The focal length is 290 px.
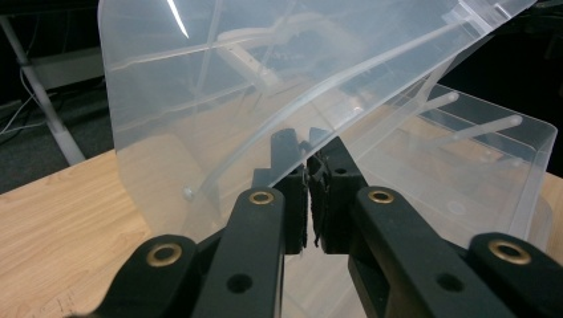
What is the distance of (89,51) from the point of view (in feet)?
4.936

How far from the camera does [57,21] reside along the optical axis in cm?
149.5

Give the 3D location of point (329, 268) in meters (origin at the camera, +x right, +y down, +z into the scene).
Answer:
(0.054, 0.122, 0.323)

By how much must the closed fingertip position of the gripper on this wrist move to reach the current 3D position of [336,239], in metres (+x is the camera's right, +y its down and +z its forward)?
(0.008, 0.018, -0.023)

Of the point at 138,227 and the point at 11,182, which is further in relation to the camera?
the point at 11,182

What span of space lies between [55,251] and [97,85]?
1972 mm

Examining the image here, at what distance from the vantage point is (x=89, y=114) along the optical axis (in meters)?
1.686

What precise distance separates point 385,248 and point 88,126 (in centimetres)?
190.0

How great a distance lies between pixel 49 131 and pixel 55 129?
0.370 feet

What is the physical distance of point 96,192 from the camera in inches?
15.51

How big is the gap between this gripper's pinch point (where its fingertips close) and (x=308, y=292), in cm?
23.0

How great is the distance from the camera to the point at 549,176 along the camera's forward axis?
1.619ft

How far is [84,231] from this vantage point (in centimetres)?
34.7

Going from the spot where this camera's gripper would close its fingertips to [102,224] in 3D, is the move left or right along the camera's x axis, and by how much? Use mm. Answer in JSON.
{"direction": "left", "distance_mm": 232}

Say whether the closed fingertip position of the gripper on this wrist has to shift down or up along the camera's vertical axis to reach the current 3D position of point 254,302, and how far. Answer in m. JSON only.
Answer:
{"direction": "down", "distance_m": 0.017}

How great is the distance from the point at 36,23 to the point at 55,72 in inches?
10.51

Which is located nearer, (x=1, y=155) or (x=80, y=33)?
(x=1, y=155)

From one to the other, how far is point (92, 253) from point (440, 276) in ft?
1.237

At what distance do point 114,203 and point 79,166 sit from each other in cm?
10.8

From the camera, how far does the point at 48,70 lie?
1.379 metres

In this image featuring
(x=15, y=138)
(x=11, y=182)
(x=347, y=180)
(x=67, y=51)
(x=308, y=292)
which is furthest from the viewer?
(x=67, y=51)

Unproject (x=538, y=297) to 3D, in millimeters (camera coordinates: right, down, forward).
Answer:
(43, 23, 48)

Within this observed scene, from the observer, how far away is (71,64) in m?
1.446

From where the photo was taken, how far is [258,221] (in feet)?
0.227

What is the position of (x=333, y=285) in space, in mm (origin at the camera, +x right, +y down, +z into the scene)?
(56, 136, 308)

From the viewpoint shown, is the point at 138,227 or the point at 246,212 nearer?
the point at 246,212

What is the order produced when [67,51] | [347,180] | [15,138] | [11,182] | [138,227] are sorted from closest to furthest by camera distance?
[347,180] → [138,227] → [11,182] → [15,138] → [67,51]
